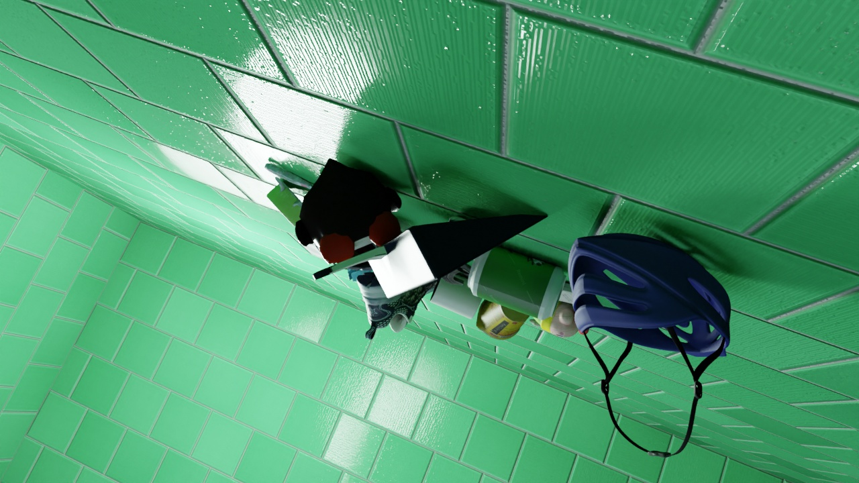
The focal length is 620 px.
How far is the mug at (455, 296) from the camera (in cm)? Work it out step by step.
Opposite edges: (436, 288), (479, 307)
Real size ≈ 10.2 cm
Size in the image = √((479 - 436)² + (307 - 288)²) = 47 px
Depth = focal length · real size / size in the image = 620 · 10.2 / 47 = 134.6 cm
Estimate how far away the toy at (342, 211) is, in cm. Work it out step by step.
Opposite edges: (317, 178), (400, 233)
Real size ≈ 15.1 cm
Size in the image = √((400 - 317)² + (233 - 178)²) = 100 px
Depth = focal length · real size / size in the image = 620 · 15.1 / 100 = 93.6 cm
